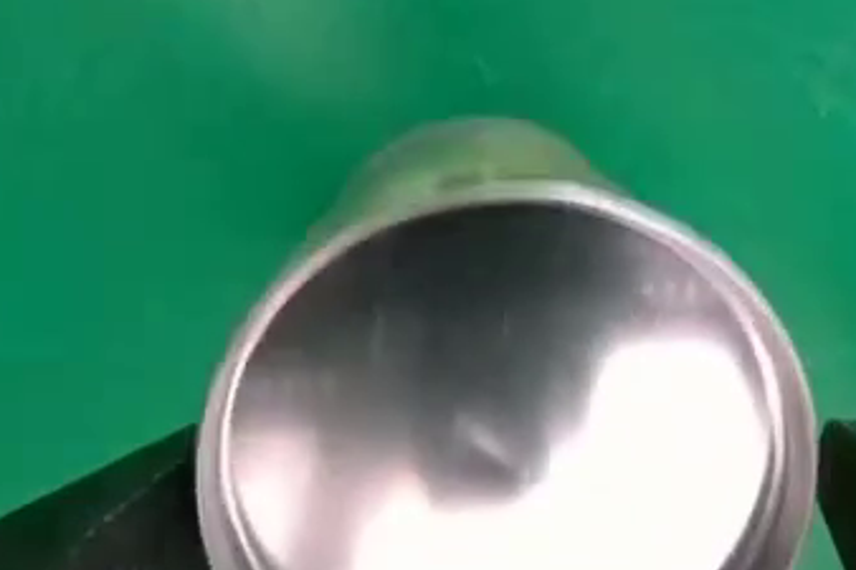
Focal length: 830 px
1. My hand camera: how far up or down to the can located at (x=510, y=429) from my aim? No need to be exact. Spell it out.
Up: seven millimetres
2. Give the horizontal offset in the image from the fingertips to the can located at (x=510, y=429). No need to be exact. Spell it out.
Left: five millimetres
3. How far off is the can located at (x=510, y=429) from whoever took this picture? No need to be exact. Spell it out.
One hundred four millimetres
